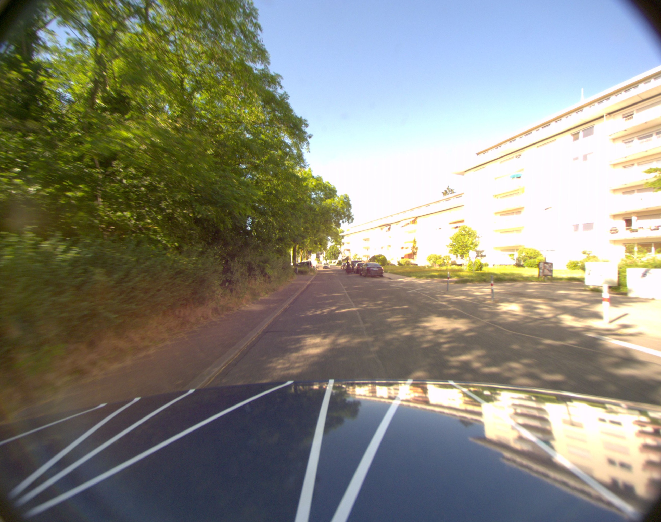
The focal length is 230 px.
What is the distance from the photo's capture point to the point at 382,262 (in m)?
46.6

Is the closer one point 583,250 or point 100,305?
point 100,305

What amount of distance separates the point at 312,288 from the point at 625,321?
41.8 ft

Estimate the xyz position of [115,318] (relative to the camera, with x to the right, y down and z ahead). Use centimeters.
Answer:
(-326, 83, 351)

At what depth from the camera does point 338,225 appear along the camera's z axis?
31.1 meters

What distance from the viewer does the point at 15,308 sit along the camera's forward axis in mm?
2637

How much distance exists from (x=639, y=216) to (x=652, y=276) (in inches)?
1011

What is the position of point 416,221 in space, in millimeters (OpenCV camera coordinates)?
(20333, -10261, 55985)

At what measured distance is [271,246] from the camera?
45.7ft

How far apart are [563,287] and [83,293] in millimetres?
20399

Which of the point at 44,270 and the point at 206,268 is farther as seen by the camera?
the point at 206,268

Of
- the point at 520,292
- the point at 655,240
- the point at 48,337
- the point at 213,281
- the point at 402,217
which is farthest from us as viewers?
the point at 402,217

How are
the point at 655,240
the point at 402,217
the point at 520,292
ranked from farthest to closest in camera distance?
the point at 402,217 → the point at 655,240 → the point at 520,292

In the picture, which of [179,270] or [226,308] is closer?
[179,270]

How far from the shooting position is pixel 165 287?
16.5 ft

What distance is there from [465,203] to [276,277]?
40.3 metres

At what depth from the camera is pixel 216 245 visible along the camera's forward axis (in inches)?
438

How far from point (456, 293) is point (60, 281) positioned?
14262mm

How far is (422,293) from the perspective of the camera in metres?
13.1

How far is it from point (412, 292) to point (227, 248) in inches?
414

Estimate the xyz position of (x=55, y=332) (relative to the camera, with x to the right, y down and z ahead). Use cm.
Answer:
(-365, 91, 306)

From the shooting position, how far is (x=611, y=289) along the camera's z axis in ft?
31.7

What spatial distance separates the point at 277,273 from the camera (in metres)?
15.1
